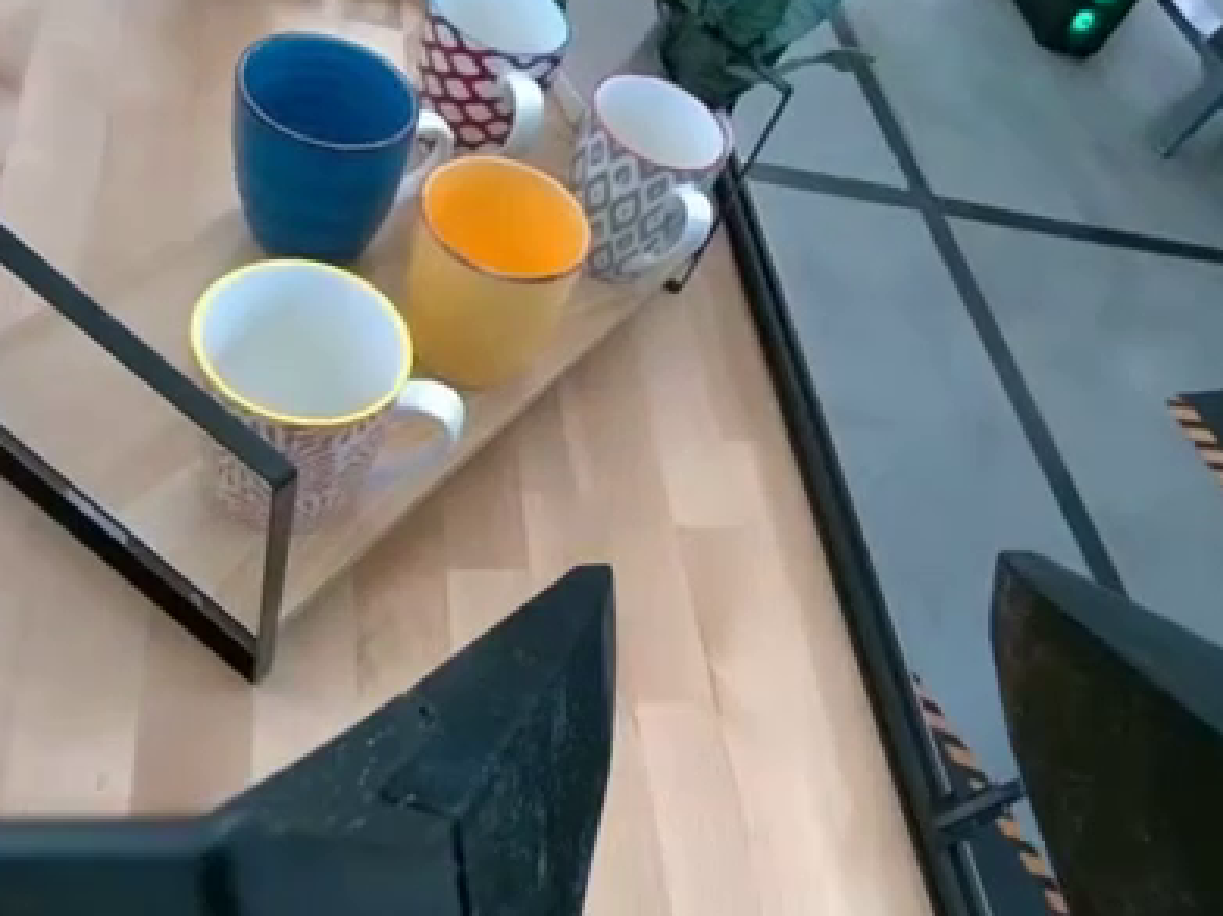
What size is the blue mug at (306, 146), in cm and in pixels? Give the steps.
True span ≈ 10.8 cm
Endpoints: (245, 215), (386, 59)
Span in the image = √((386 − 245)² + (215 − 59)²) = 210 px
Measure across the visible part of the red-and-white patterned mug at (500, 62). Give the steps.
True span ≈ 7.5 cm
Endpoints: (420, 47), (552, 73)
Span in the image = √((552 − 420)² + (73 − 47)²) = 135 px
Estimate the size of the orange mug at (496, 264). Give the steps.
True span ≈ 11.8 cm
Endpoints: (472, 387), (517, 163)
Span in the image = √((517 − 472)² + (387 − 163)²) = 228 px
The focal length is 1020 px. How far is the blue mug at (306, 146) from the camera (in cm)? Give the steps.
Depth = focal length × true span ÷ span in the image = 1020 × 10.8 ÷ 210 = 52.5 cm
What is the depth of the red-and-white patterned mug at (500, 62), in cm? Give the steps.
Depth = focal length × true span ÷ span in the image = 1020 × 7.5 ÷ 135 = 56.7 cm
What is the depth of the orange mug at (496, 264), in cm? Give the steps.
Depth = focal length × true span ÷ span in the image = 1020 × 11.8 ÷ 228 = 52.8 cm
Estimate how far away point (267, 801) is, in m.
0.061
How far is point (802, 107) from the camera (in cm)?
242.2
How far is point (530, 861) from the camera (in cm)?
7.6
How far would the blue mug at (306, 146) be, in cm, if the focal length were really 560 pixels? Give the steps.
Depth = focal length × true span ÷ span in the image = 560 × 10.8 ÷ 210 = 28.8 cm
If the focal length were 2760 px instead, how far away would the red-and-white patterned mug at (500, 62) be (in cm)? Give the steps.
Depth = focal length × true span ÷ span in the image = 2760 × 7.5 ÷ 135 = 153.3 cm
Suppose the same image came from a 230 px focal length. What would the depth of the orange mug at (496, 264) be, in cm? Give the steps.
Depth = focal length × true span ÷ span in the image = 230 × 11.8 ÷ 228 = 11.9 cm
